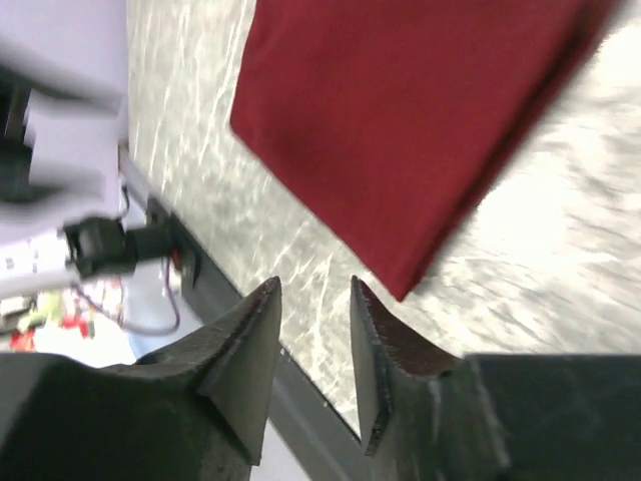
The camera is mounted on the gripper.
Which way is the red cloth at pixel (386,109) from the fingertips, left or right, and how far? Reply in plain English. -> The left/right displacement of the red cloth at pixel (386,109) relative to the tool tip is 4.2cm to the right.
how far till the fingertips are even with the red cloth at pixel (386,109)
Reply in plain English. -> Projected onto the approach axis, the distance from the fingertips to the red cloth at pixel (386,109) comes to 15.1cm.
